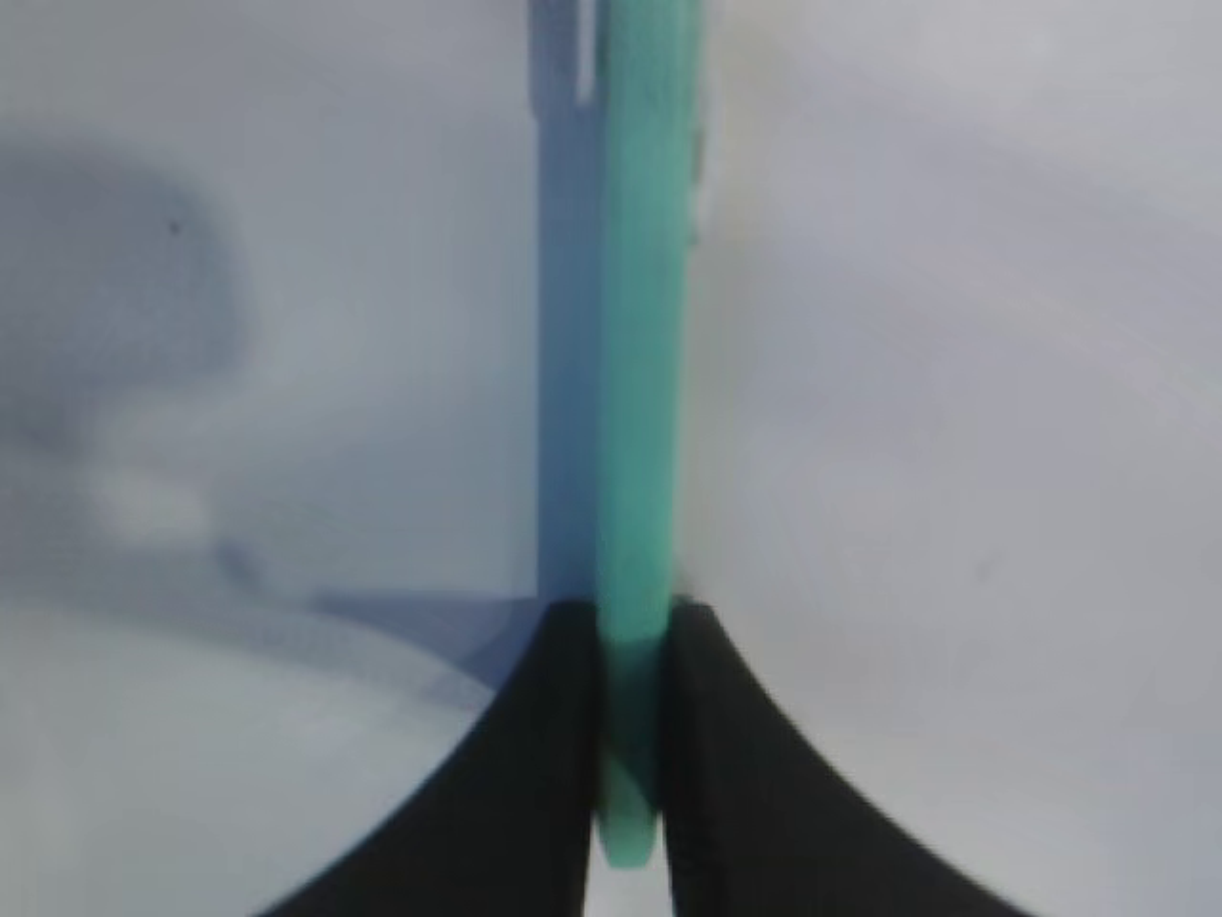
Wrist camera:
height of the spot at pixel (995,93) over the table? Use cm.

0.0 centimeters

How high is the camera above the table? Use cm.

10.3 centimeters

